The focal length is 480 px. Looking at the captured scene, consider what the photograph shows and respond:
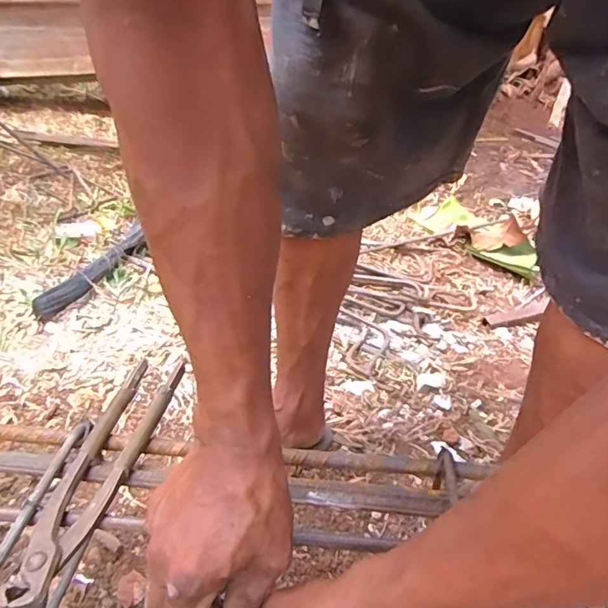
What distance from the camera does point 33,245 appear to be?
0.973 m

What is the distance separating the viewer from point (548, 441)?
179 mm

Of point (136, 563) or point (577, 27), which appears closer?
point (577, 27)

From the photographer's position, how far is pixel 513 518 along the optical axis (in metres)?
0.179

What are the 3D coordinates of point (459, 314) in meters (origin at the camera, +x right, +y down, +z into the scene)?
(0.306, 0.020, 0.940)

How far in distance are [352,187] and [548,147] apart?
56.72 inches

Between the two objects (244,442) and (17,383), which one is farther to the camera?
(17,383)

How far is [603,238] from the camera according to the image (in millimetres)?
362

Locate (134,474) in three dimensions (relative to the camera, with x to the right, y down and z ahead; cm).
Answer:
(-12.8, 12.9, 35.7)

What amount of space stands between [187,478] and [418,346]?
63.4cm

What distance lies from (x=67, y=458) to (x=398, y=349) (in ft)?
1.907

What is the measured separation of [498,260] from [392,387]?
0.490m

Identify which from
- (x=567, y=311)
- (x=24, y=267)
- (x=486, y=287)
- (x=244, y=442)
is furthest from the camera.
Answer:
(x=486, y=287)

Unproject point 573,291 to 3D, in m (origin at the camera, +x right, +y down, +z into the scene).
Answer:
(0.225, -0.010, 0.398)

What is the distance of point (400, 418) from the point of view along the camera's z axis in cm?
71.5

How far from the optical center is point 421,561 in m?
0.213

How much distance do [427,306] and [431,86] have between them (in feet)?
1.919

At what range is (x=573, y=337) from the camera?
412mm

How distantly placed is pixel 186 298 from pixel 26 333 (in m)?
0.653

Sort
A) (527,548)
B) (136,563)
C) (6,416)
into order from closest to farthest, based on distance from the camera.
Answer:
1. (527,548)
2. (136,563)
3. (6,416)

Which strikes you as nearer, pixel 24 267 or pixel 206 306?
pixel 206 306

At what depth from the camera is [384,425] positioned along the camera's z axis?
27.45 inches

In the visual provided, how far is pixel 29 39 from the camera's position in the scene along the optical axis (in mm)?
1704
